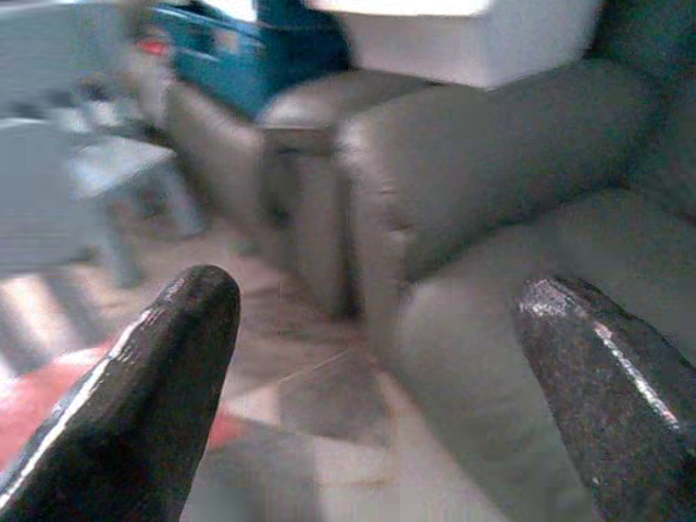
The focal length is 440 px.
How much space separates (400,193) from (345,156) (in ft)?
0.40

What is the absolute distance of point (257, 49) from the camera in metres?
0.84

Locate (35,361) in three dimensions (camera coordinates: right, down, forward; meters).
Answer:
(-0.468, 0.154, 0.648)

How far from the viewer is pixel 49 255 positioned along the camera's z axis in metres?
0.62

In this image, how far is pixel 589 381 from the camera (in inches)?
2.95

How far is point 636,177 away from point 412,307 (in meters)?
0.55

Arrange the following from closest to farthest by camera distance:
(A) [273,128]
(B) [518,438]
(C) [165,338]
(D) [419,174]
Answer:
1. (C) [165,338]
2. (B) [518,438]
3. (D) [419,174]
4. (A) [273,128]

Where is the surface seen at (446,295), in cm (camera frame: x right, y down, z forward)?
(12.1, 4.8, 56.6)

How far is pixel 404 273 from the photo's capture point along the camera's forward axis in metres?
0.61

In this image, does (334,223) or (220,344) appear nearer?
(220,344)

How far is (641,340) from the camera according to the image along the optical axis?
68mm

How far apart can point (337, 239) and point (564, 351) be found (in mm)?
776

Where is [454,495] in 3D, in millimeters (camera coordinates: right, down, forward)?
(189, 440, 810)

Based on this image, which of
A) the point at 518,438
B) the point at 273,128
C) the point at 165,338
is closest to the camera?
the point at 165,338

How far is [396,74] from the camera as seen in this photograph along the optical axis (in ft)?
2.72

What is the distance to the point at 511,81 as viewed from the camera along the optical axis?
0.74 meters

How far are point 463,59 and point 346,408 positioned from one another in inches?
27.99

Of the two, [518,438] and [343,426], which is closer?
[518,438]

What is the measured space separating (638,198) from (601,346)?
0.90 metres

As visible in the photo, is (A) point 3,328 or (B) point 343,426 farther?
(B) point 343,426

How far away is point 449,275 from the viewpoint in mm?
576

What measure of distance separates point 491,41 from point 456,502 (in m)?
0.78

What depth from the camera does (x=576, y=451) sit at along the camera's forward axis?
3.07 inches
